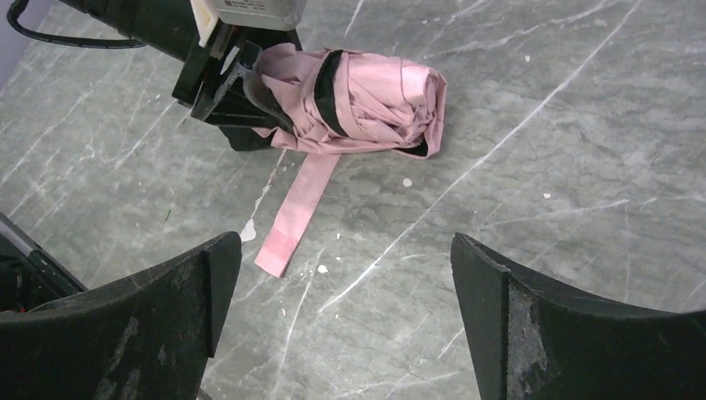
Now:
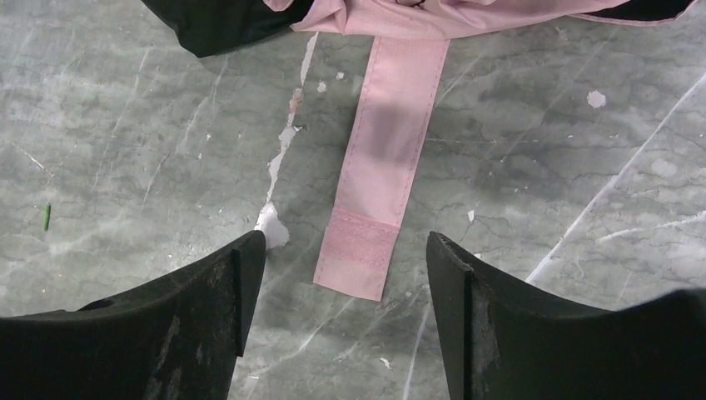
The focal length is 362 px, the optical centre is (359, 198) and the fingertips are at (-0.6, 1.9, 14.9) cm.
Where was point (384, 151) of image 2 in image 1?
[301, 200]
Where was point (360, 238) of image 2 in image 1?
[279, 243]
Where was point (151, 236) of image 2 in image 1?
[202, 228]
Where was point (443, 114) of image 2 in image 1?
[332, 184]
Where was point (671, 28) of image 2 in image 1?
[447, 150]
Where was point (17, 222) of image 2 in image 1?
[157, 216]
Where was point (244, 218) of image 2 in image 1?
[240, 224]
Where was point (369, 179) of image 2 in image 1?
[291, 213]
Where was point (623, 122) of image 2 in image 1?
[420, 195]
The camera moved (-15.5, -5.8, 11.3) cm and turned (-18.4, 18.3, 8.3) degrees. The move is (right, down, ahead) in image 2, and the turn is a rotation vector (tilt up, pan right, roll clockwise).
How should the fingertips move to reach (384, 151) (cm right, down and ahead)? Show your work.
Same point in image 1: (301, 200)
Lens distortion: small
Without the rotation = (301, 200) rotated by (18.4, -18.3, -8.3) degrees = (156, 92)
Shift in x = 156 − 384 = -228 px
Pixels from centre = 156 − 359 = -203 px
Depth = (focal length × move right − pixels from centre × move ahead) ÷ shift = (362 × (-15.5) − (-203) × 11.3) ÷ (-228) = (-5611 − (-2293.9)) ÷ (-228) = -3317.1 ÷ (-228) = 14.5 cm
Right of the camera = (x − centre x) × depth ÷ focal length = (384 − 359) × 14.5 ÷ 362 = 1.0 cm
Down from the camera = (y − centre y) × depth ÷ focal length = (151 − 198) × 14.5 ÷ 362 = -1.9 cm
Offset = (right, down, depth) − fingertips = (1.0, -1.9, 14.5) − (-0.6, 1.9, 14.9) = (1.6, -3.8, -0.4) cm
Between the fingers? no
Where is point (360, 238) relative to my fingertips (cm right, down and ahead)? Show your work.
Same point in image 1: (279, 243)
Lens distortion: small
Without the rotation = (279, 243) rotated by (18.4, -18.3, -8.3) degrees = (142, 145)
Shift in x = 142 − 360 = -218 px
Pixels from centre = 142 − 359 = -217 px
Depth = (focal length × move right − pixels from centre × move ahead) ÷ shift = (362 × (-15.5) − (-217) × 11.3) ÷ (-218) = (-5611 − (-2452.1)) ÷ (-218) = -3158.9 ÷ (-218) = 14.5 cm
Right of the camera = (x − centre x) × depth ÷ focal length = (360 − 359) × 14.5 ÷ 362 = 0.0 cm
Down from the camera = (y − centre y) × depth ÷ focal length = (238 − 198) × 14.5 ÷ 362 = 1.6 cm
Offset = (right, down, depth) − fingertips = (0.0, 1.6, 14.5) − (-0.6, 1.9, 14.9) = (0.6, -0.3, -0.4) cm
Between the fingers? yes
